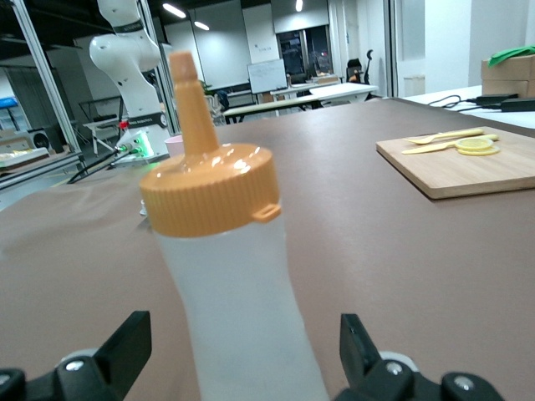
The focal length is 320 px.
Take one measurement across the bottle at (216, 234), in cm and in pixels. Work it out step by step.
Real size ≈ 4.7 cm
Opposite edges: (160, 247), (282, 219)
Size in pixels = √((282 − 160)² + (247 − 219)²) = 125 px
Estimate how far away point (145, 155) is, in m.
1.09
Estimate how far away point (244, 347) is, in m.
0.12
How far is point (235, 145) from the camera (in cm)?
11.6
